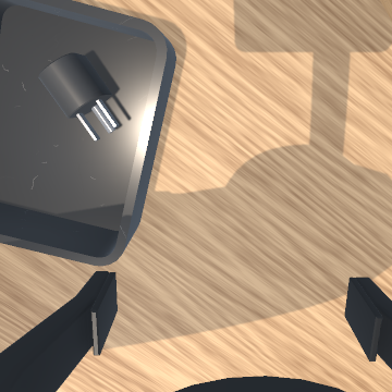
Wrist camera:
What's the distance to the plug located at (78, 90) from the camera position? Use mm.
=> 205 mm
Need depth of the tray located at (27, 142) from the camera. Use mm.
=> 249 mm
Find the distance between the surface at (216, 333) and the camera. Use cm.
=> 27.7 cm
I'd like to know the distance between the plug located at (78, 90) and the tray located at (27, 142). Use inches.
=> 2.5 in
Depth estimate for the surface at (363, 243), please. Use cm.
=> 25.7 cm
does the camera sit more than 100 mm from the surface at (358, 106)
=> yes
